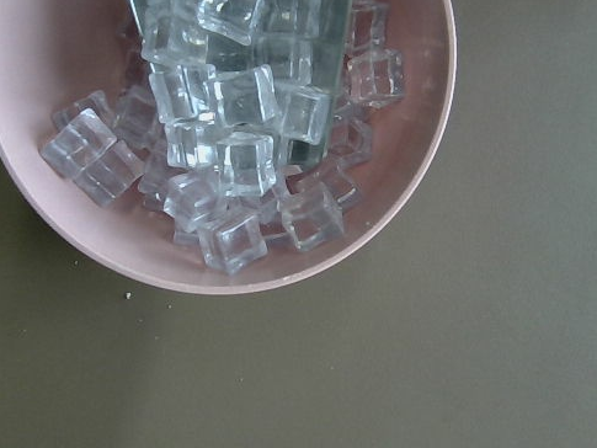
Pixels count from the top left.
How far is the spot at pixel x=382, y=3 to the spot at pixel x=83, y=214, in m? 0.176 metres
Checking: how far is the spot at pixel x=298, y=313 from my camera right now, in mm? 343 millimetres
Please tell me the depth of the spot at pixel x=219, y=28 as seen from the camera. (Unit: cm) 24.0 centimetres
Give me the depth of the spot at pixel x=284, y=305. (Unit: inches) 13.5 inches
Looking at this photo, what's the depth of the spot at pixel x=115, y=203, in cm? 28.1 centimetres
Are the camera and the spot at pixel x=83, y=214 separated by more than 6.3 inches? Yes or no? Yes
